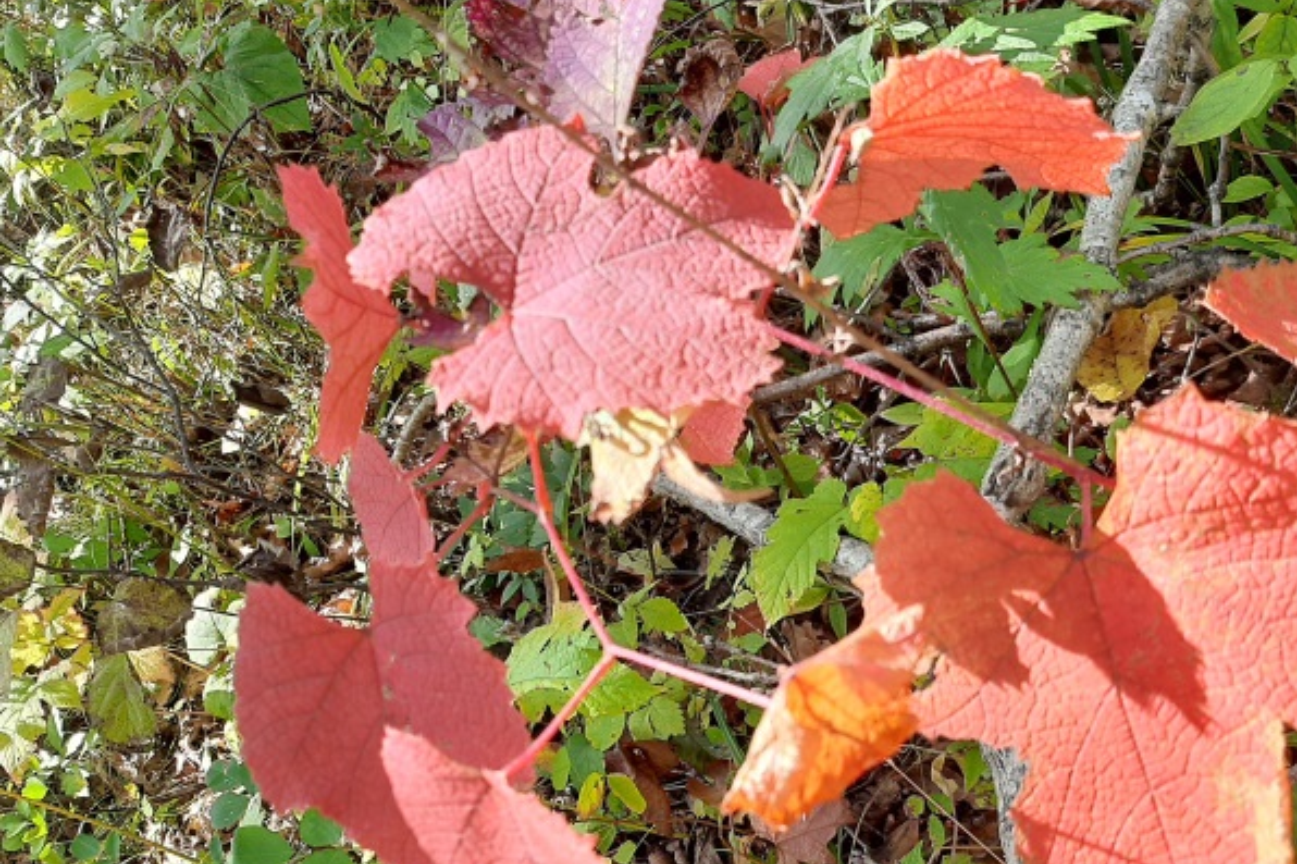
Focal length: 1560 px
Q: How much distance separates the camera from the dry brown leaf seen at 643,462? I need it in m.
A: About 0.389 m from the camera.
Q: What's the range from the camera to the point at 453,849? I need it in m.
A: Somewhere near 0.364 m.
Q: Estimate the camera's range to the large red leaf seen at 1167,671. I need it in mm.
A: I'd say 365 mm.
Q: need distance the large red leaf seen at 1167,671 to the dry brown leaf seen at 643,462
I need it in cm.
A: I get 13.7 cm.
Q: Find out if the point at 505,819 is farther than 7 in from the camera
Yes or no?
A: Yes
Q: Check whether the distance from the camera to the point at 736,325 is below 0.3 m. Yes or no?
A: No
